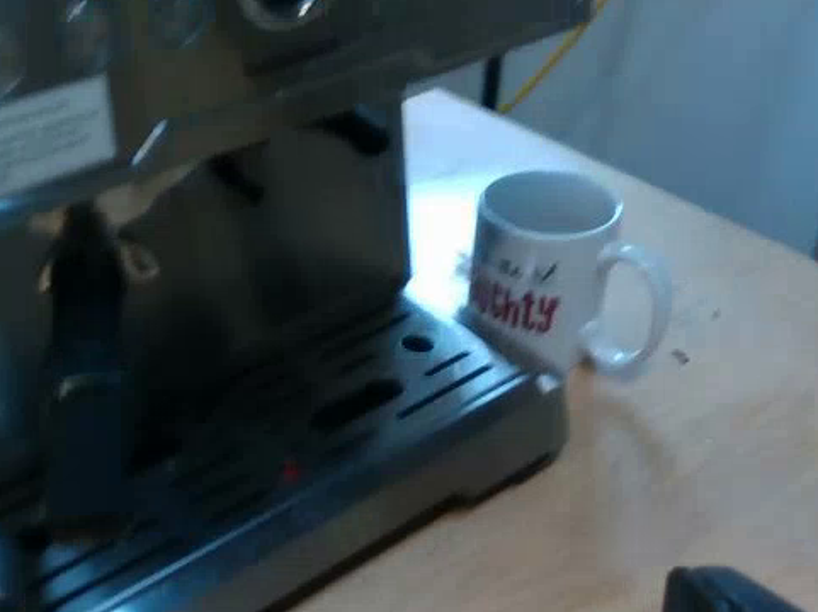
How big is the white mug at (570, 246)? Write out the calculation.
Real size: about 11.5 cm
Edge pixels: (570, 172), (570, 368)
Apparent size = 368 - 172 = 196 px
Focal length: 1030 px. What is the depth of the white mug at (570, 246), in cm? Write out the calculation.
Distance from the camera = focal length * real size / apparent size = 1030 * 11.5 / 196 = 60.4 cm
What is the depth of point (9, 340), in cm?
44.3
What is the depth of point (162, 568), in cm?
43.2
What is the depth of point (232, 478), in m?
0.471
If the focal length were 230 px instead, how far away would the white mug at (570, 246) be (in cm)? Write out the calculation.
Distance from the camera = focal length * real size / apparent size = 230 * 11.5 / 196 = 13.5 cm
